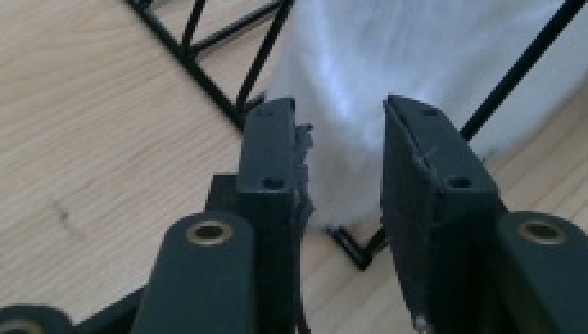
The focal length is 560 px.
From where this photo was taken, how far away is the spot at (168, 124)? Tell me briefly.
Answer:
Somewhere near 191 mm.
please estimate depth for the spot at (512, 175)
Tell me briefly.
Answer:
About 189 mm from the camera.
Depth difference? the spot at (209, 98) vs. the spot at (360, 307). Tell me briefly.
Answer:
Depth difference is 29 mm.
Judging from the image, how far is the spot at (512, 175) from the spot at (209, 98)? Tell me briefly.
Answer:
Roughly 107 mm.
